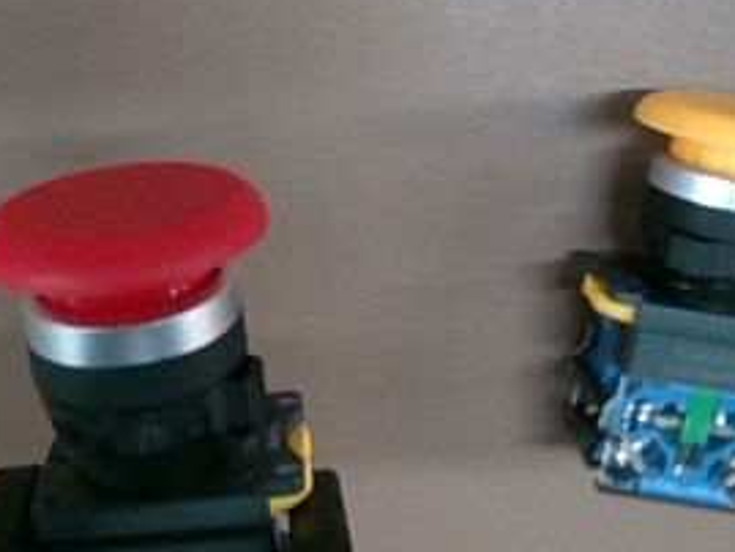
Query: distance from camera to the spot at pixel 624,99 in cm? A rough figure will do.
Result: roughly 22 cm
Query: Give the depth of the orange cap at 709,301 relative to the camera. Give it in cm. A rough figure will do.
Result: roughly 21 cm
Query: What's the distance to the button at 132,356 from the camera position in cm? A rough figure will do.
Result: roughly 13 cm
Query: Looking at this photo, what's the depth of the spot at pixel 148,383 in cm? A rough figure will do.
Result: roughly 13 cm
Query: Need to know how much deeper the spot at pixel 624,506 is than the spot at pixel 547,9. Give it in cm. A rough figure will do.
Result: roughly 3 cm
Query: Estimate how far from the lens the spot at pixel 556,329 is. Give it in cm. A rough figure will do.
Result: roughly 24 cm
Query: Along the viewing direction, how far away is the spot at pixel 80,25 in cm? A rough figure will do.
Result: roughly 21 cm
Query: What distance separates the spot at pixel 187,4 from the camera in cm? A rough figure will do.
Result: roughly 21 cm
